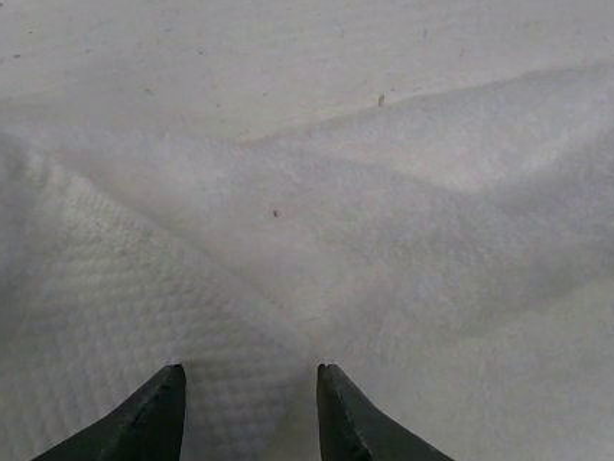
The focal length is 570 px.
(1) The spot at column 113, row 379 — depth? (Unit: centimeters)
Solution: It's roughly 16.2 cm from the lens.
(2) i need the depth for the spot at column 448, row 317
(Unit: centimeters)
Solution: About 19.1 cm from the camera.
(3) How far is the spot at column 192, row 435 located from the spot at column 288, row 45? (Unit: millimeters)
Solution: I get 128 mm.
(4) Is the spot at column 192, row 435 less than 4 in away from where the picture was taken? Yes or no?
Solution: no
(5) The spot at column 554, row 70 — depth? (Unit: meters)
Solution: I'd say 0.197 m.
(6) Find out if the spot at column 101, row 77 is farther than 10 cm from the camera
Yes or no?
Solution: yes
